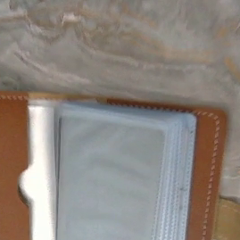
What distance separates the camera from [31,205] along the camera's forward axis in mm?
191

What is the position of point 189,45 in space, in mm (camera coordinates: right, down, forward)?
(30, -32, 157)

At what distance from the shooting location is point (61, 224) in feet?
0.596

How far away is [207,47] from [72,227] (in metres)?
0.110

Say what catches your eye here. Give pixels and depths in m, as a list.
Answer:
- whitish credit card (41, 142): 0.182 m

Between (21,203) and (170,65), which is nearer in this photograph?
(170,65)

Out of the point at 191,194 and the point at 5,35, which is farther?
the point at 5,35

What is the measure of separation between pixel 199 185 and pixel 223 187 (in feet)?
0.038

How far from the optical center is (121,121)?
0.159 metres

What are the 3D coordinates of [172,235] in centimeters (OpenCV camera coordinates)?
(2.5, 5.5, 16.1)

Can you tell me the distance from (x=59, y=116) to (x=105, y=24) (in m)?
0.049

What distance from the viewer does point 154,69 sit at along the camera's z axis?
0.165 m

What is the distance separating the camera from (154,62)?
0.538 ft

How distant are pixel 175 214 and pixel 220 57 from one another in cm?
7.2

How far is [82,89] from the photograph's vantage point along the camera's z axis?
0.592ft

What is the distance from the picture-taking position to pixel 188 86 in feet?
0.524

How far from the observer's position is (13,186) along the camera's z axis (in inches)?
7.41
